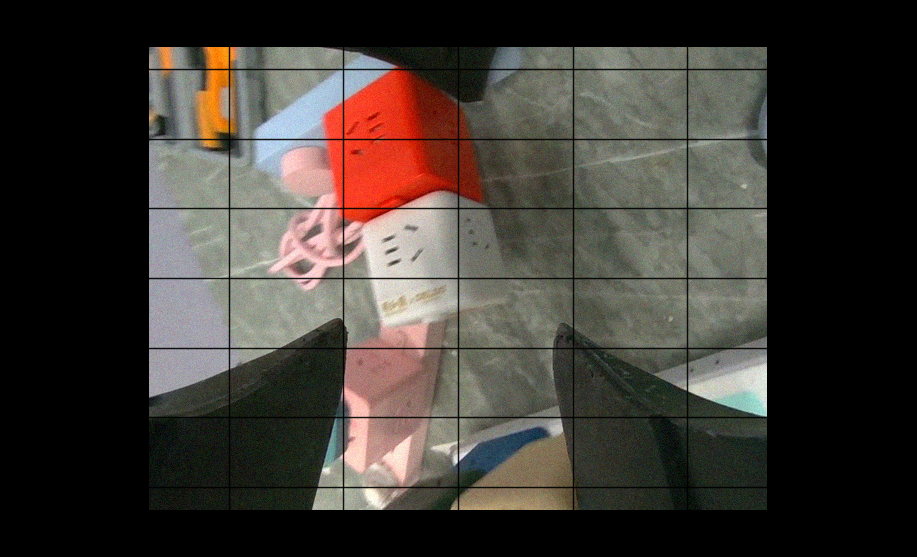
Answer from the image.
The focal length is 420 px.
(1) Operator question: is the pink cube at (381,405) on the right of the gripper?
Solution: nope
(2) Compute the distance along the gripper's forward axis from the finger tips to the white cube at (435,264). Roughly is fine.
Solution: 5 cm.
